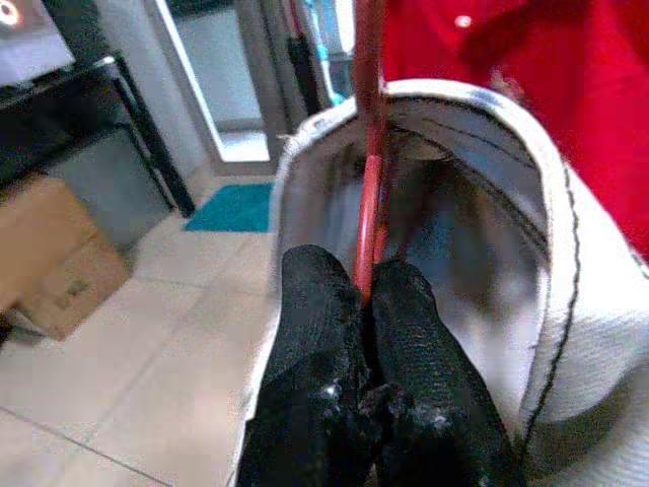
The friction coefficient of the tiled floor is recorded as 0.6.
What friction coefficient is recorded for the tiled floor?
0.6
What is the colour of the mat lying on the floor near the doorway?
Teal, or blue-green.
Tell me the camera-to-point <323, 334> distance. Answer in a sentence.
From the viewpoint of this photo, point <323, 334> is 6.4 centimetres away.
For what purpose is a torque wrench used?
A torque wrench is used to tighten fasteners to a specified torque.
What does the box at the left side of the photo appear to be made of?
The box appears to be made of cardboard.
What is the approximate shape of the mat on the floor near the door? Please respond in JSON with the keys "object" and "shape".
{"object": "floor mat", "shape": "rectangular"}
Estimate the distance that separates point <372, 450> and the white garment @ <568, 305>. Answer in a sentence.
Between point <372, 450> and the white garment @ <568, 305>, the distance is 4.0 centimetres.
